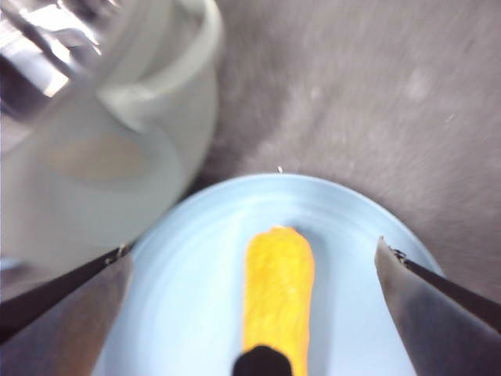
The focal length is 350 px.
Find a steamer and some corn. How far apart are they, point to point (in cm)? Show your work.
Steamer: at (118, 157), depth ≈ 17.6 cm
Corn: at (278, 291), depth ≈ 19.3 cm
Offset in the image plane ≈ 10.8 cm
Depth offset = 19.3 - 17.6 = 1.7 cm
Total distance = √(offset in the image plane² + depth offset²) = √(10.8² + 1.7²) = 10.9 cm
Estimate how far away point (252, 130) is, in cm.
28.4
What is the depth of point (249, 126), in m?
0.29
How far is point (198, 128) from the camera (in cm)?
22.1
